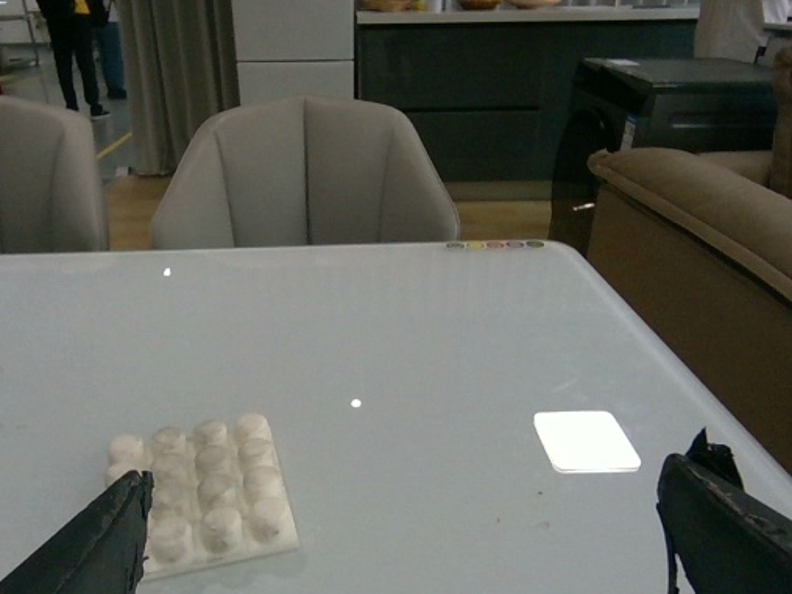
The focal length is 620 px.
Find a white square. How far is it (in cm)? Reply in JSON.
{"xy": [583, 441], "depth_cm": 51.6}
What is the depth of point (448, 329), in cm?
68.0
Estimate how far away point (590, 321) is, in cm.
69.4
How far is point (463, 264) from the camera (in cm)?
83.0
